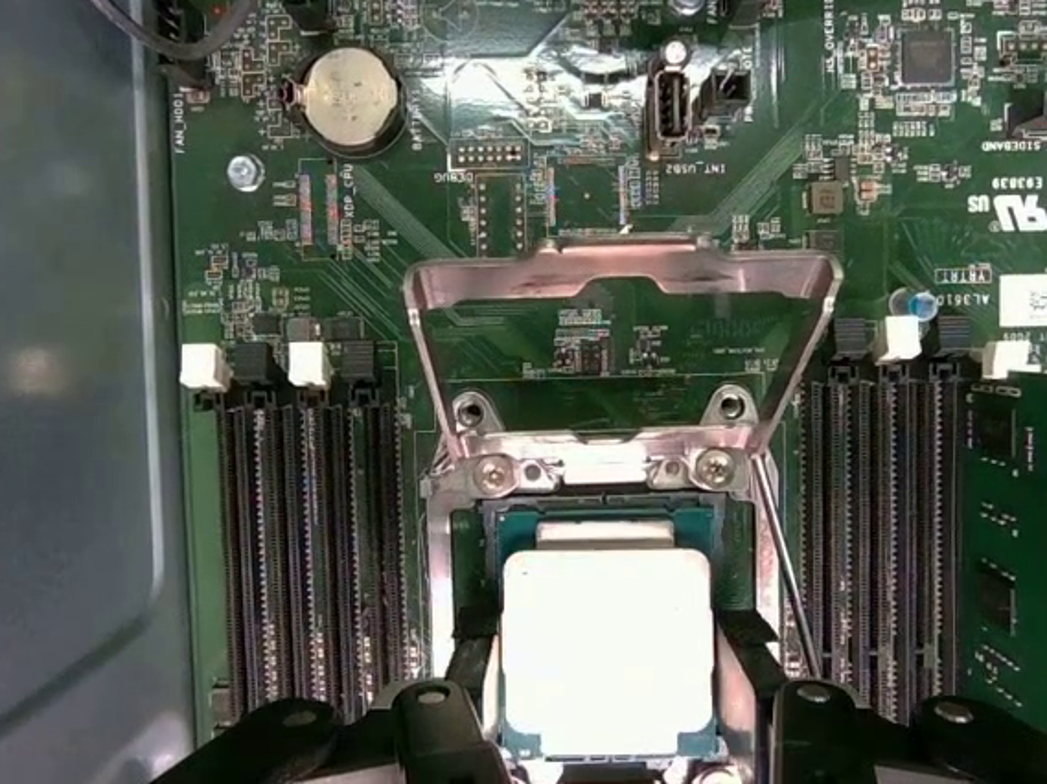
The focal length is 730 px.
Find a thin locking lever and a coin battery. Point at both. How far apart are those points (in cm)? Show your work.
Thin locking lever: pixel (788, 569), depth ≈ 15.7 cm
Coin battery: pixel (356, 96), depth ≈ 14.8 cm
Gap in the image plane ≈ 13.5 cm
Depth gap = 15.7 − 14.8 = 0.9 cm
Distance = √(gap in the image plane² + depth gap²) = √(13.5² + 0.9²) = 13.5 cm
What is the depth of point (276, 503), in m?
0.153
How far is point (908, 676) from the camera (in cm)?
15.8
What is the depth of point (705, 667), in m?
0.147
